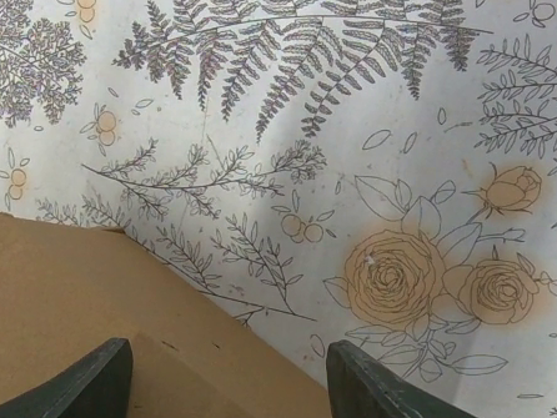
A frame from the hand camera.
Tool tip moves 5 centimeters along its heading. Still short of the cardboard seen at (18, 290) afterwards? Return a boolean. false
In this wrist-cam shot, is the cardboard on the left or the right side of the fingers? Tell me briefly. I'd say left.
